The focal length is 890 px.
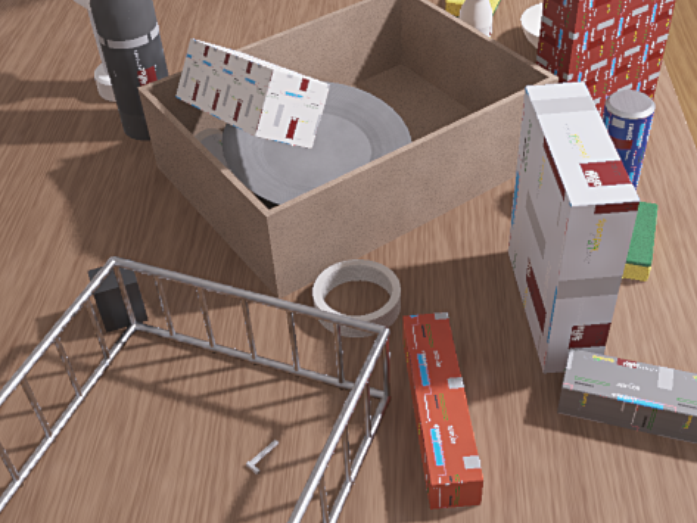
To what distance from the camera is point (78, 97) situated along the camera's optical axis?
1286 mm

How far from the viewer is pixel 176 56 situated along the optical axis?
1.356 meters

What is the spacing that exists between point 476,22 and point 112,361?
0.668 meters

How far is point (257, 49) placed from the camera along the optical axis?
1.138 m

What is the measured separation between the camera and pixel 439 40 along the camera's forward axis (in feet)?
3.937

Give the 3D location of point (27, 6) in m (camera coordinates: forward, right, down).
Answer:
(1.495, -0.538, -0.427)

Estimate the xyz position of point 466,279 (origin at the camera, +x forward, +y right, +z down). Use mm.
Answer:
(985, 130, 20)

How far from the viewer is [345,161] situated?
1.081m

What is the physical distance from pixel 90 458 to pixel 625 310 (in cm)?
56.1

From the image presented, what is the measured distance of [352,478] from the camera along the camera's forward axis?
79.7 centimetres

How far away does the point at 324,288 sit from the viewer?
0.967 meters

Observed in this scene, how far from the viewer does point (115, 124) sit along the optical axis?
1233mm

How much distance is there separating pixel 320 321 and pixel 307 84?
0.821 ft

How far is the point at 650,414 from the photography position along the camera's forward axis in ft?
2.657

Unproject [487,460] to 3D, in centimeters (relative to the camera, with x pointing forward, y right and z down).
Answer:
(81.6, 12.7, 18.2)

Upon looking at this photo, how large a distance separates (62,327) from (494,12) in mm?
884
